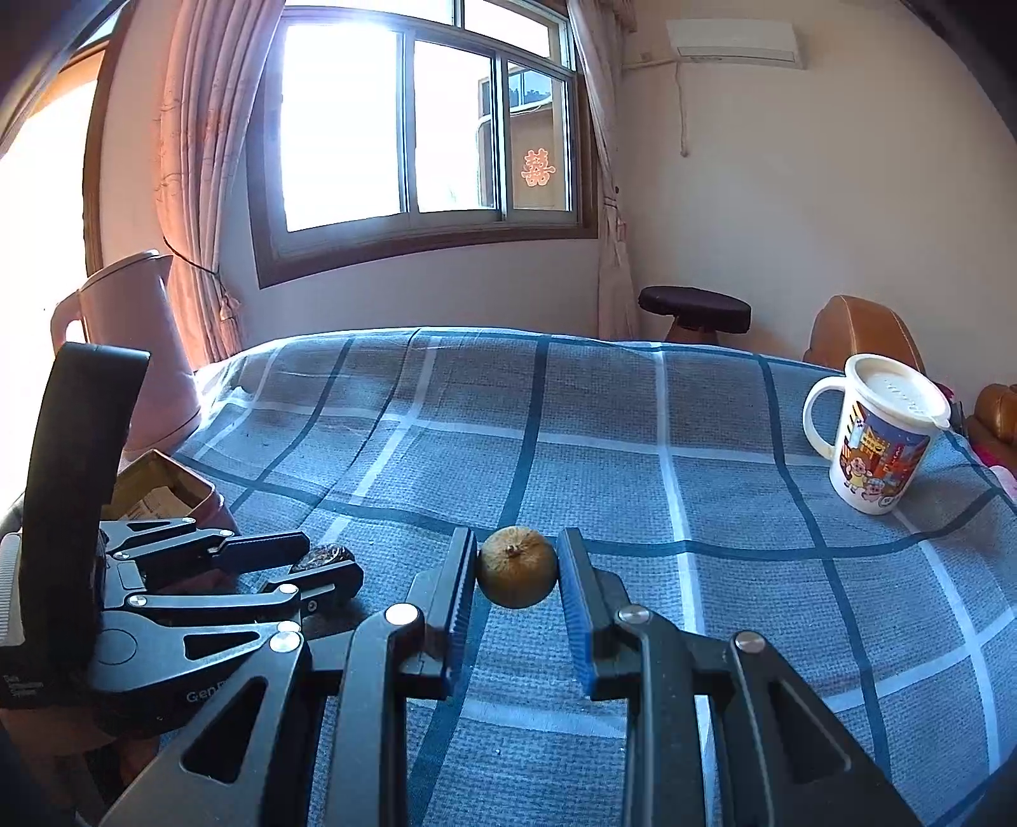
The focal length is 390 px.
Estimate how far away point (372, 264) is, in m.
1.189
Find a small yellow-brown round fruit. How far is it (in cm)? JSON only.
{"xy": [517, 565], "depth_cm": 10.9}
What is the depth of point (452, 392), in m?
0.339
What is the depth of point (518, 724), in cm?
12.7
